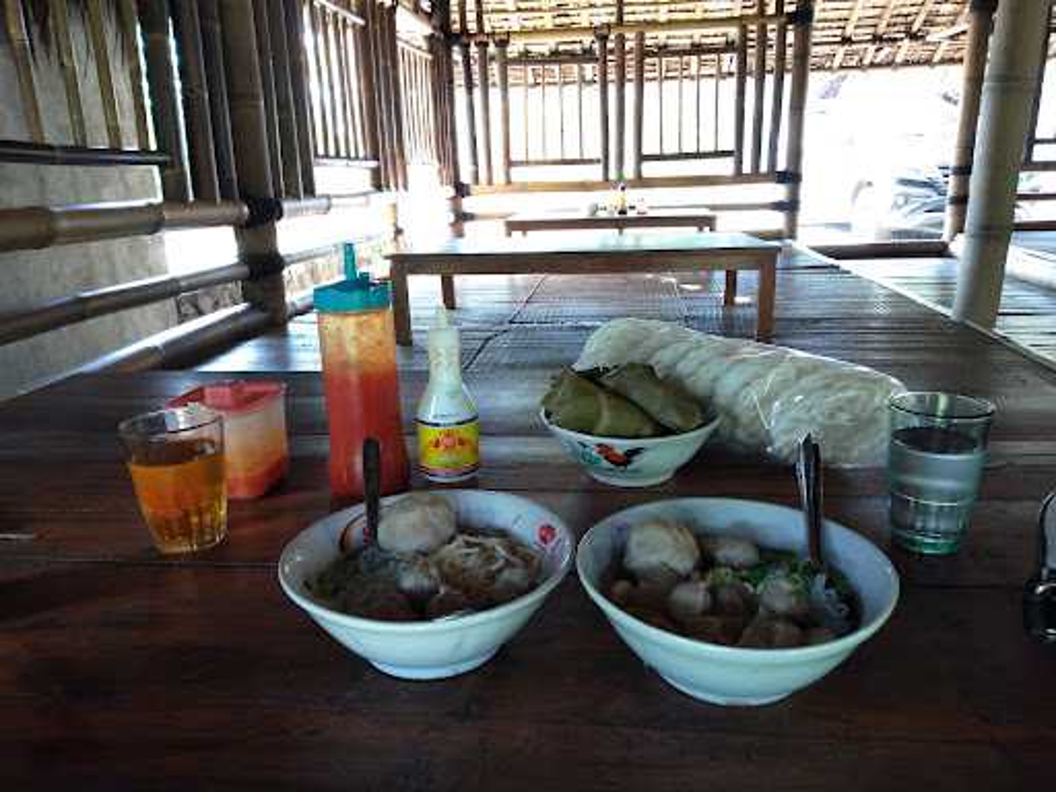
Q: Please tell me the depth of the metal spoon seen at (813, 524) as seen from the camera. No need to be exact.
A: 63cm
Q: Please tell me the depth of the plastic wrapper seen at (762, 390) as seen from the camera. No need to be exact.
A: 88cm
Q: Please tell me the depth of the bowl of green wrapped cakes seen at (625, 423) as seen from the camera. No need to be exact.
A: 79cm
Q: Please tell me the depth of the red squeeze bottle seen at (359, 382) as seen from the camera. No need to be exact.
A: 80cm
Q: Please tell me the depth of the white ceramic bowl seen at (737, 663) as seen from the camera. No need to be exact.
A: 53cm
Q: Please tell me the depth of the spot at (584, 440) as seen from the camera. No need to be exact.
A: 79cm
